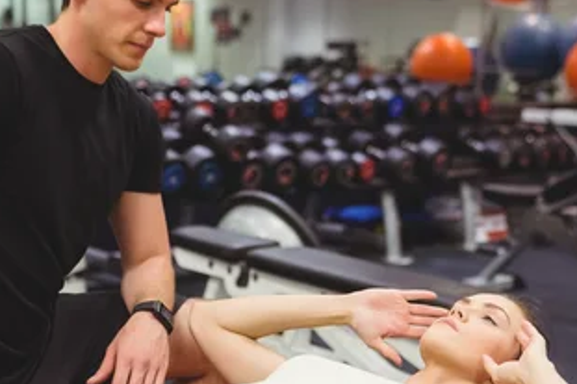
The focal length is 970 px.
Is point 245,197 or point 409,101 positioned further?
point 409,101

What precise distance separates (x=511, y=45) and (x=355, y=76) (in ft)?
5.11

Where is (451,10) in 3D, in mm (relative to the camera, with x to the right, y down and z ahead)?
(1792, -1988, 10651)

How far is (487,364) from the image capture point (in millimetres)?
1410

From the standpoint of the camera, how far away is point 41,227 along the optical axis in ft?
5.01

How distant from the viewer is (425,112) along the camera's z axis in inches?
228

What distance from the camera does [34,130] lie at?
150 centimetres

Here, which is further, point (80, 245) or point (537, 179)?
point (537, 179)

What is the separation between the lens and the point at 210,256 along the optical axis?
9.90 feet

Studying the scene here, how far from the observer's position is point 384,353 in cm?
151

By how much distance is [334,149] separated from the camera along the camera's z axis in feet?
17.2

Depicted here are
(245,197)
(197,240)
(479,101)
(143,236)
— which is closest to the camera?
(143,236)

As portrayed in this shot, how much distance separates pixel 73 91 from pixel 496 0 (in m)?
5.29

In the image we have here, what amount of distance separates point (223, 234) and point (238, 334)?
1.50 meters

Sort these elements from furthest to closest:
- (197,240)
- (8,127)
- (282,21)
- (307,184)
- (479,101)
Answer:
(282,21), (479,101), (307,184), (197,240), (8,127)

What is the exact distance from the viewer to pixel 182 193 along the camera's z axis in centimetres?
466

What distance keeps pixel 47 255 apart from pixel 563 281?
13.0ft

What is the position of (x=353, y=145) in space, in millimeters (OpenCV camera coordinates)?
(367, -260, 5452)

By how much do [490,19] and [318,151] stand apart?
19.7 feet

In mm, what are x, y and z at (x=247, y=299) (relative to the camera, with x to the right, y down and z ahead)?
(-70, 185, 1654)

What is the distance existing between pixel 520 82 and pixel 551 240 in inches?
145

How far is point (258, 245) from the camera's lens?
2.93 m

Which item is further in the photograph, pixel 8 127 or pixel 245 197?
pixel 245 197
